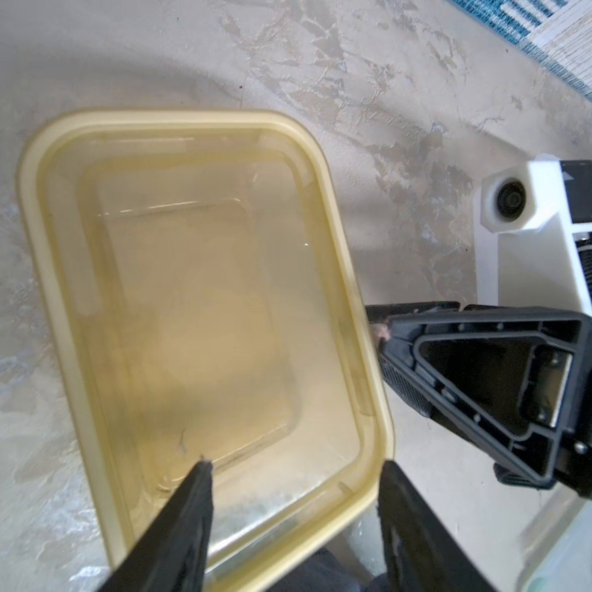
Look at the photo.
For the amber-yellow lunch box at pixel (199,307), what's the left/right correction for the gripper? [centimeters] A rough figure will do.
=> Left: 6 centimeters.
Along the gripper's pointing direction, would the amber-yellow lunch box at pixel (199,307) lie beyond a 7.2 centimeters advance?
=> Yes.
